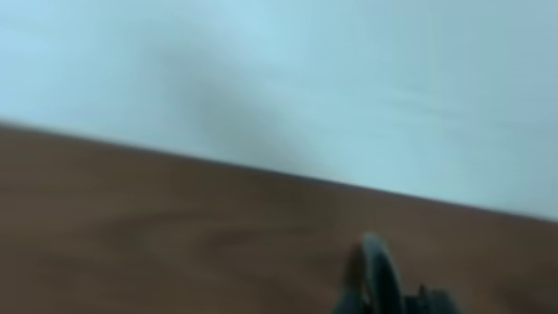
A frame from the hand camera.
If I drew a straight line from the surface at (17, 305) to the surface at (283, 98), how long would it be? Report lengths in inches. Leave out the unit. 11.0
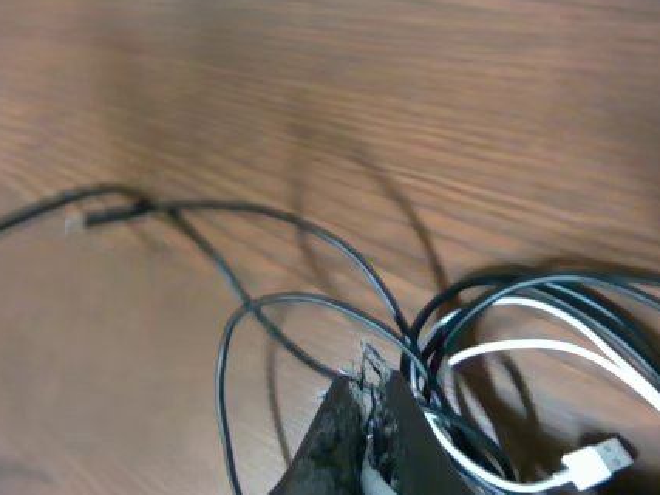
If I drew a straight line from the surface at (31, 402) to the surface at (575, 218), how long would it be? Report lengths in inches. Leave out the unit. 16.0
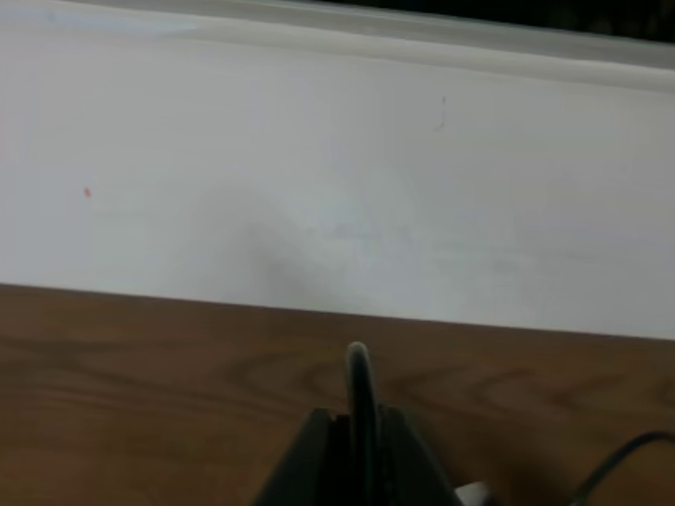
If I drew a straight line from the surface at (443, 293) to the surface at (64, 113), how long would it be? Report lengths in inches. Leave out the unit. 18.3
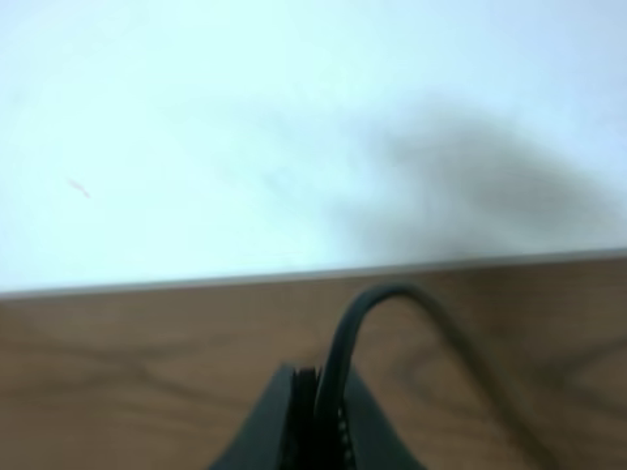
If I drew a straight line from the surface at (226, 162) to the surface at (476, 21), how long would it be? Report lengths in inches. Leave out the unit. 7.5
